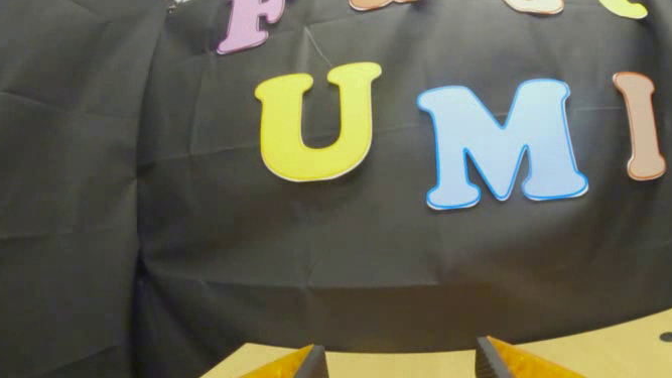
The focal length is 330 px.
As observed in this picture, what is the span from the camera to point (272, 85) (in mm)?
1069

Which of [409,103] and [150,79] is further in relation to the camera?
[150,79]

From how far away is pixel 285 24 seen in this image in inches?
44.78

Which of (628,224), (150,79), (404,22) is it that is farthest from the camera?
(150,79)

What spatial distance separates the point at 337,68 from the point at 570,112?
2.505ft

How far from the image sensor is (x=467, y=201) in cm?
79.0

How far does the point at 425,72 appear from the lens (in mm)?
918

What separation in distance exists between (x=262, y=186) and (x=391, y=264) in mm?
472

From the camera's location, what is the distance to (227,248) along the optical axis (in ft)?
3.24

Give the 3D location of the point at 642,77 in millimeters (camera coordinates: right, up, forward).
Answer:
(1002, 459, 650)

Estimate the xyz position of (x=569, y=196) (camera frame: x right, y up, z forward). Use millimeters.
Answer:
(616, -17, 692)

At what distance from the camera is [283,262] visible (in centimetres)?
91.8

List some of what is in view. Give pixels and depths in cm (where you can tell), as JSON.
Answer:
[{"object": "black cloth wall", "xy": [405, 254], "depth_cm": 81.1}, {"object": "wooden table", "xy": [656, 364]}]

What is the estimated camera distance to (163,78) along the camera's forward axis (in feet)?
4.19

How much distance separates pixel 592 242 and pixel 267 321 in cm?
98.1

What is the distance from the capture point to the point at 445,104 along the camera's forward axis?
0.87 metres

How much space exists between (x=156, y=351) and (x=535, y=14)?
2097 millimetres

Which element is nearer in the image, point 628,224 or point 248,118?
point 628,224
